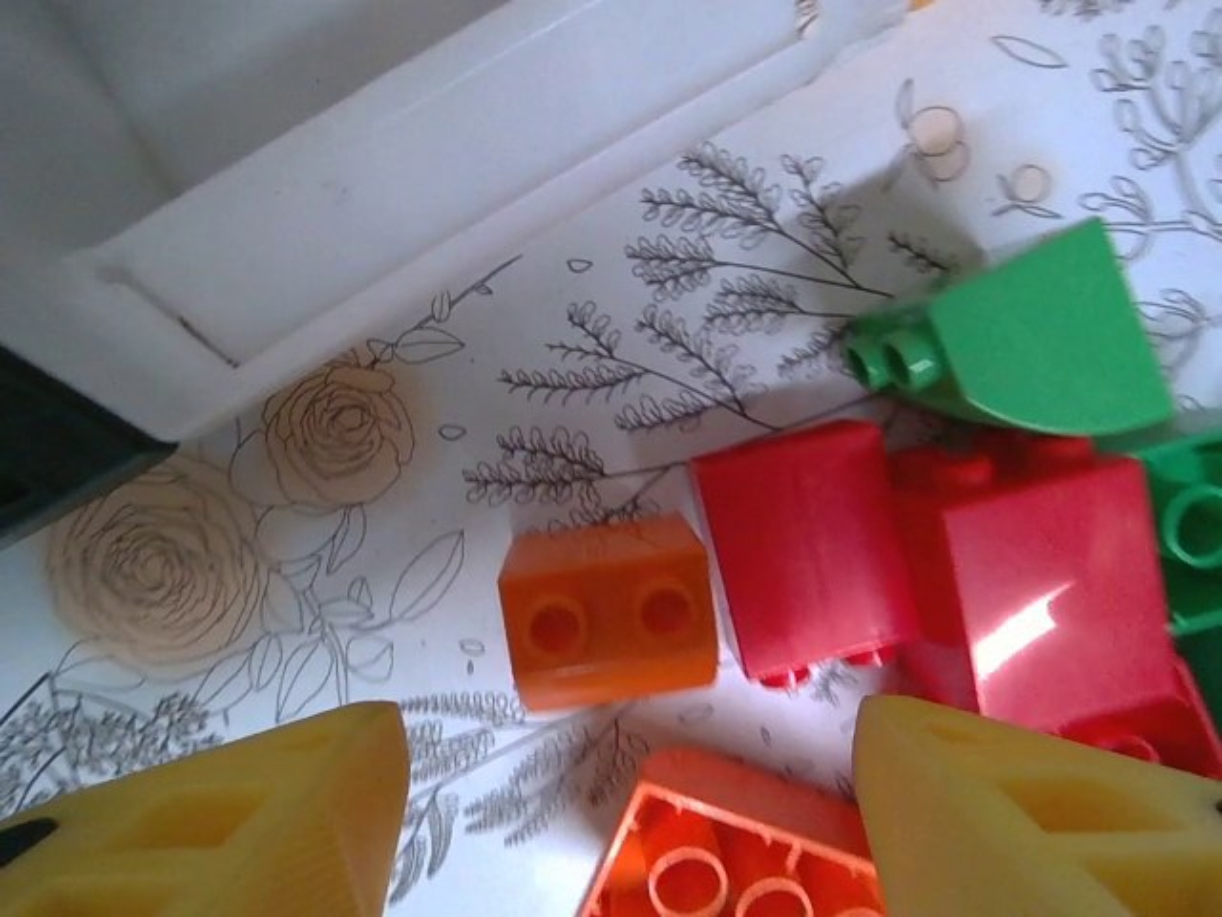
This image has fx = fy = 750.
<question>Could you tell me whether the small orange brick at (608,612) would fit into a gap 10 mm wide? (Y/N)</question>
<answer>N</answer>
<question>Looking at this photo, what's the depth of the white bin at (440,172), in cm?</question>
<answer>Depth: 9.3 cm.</answer>
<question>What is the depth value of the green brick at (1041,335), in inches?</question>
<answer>It's 4.2 in away.</answer>
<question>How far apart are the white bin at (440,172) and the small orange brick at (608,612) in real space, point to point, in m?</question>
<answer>approx 0.064 m</answer>
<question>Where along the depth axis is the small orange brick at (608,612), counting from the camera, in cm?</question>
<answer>I'd estimate 10.9 cm.</answer>
